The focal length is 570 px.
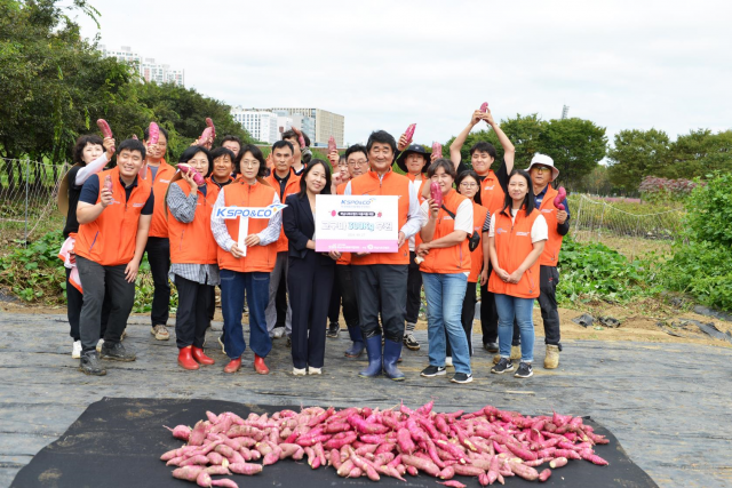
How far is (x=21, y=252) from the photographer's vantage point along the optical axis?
8.63 meters

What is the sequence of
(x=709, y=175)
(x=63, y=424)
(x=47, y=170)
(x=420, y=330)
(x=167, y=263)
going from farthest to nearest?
(x=47, y=170) → (x=709, y=175) → (x=420, y=330) → (x=167, y=263) → (x=63, y=424)

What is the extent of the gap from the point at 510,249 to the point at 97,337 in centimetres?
372

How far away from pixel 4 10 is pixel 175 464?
15062mm

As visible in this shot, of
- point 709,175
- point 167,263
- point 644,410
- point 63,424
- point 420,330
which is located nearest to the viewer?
point 63,424

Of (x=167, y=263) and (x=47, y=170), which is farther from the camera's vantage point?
(x=47, y=170)

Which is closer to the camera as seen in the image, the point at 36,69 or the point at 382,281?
the point at 382,281

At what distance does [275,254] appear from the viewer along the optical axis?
511 cm

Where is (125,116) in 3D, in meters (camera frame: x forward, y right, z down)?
(19.14, -8.08, -4.30)

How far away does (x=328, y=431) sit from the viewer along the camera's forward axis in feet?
11.9

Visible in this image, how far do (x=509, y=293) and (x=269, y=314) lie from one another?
2391 mm

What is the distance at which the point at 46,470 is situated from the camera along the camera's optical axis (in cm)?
312

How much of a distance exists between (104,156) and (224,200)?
3.85 ft

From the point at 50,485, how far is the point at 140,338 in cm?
315

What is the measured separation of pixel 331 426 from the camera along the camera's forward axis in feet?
11.9

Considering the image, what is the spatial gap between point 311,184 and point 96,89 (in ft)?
52.1

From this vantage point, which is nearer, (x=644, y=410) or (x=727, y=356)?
(x=644, y=410)

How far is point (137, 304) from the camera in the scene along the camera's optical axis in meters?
7.95

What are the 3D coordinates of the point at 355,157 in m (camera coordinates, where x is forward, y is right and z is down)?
(5.62, -0.11, -0.86)

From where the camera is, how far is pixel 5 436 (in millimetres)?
3586

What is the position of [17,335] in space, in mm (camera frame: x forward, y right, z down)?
(5871, -3586, 942)

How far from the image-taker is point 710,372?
5.81 m

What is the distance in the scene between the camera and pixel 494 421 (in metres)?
3.98
